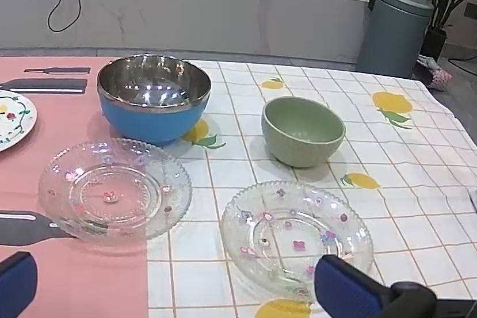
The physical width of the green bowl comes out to 9 centimetres.
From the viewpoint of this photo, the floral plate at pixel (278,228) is 39 centimetres away.
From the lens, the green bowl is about 43 centimetres away.
